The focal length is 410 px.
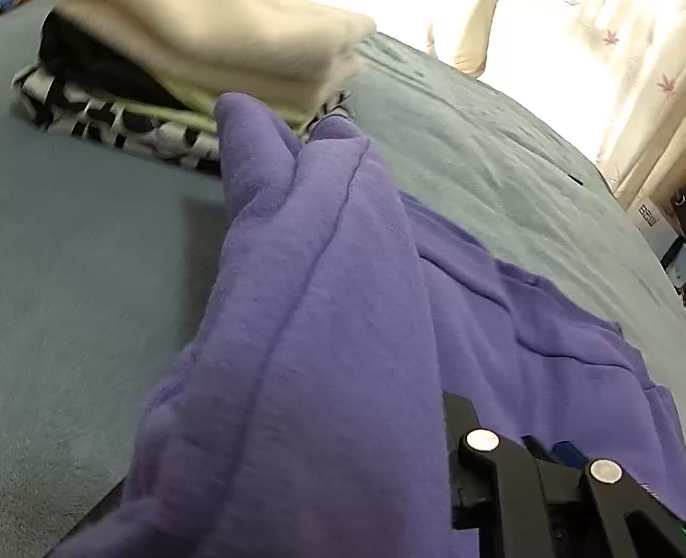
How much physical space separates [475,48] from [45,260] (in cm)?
114.6

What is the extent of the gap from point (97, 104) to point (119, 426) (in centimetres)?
25.2

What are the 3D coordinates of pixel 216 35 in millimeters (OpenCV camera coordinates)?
(-94, -171, 244)

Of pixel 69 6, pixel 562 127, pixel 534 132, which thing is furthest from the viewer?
pixel 562 127

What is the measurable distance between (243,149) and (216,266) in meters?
0.118

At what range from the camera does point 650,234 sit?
1.072m

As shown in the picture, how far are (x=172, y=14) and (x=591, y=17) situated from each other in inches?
48.88

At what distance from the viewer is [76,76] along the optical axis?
249 millimetres

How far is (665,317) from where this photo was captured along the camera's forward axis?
20.71 inches

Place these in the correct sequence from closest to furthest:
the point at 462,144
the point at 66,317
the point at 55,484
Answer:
the point at 55,484 → the point at 66,317 → the point at 462,144

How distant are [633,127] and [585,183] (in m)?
0.464

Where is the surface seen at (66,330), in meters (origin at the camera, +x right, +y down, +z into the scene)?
(-0.140, 0.027, 0.171)

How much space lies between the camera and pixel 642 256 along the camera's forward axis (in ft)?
2.172

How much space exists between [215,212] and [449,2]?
3.362ft

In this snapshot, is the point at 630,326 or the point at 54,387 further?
the point at 630,326

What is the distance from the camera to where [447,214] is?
41.7 centimetres

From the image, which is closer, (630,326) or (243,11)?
(243,11)

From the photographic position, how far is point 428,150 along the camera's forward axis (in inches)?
20.23

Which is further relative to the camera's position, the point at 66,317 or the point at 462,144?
the point at 462,144

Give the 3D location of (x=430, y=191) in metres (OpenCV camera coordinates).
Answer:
(0.097, -0.097, 0.440)

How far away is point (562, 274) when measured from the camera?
1.487 ft

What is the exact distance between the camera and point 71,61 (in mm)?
240

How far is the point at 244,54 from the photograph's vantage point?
9.84 inches
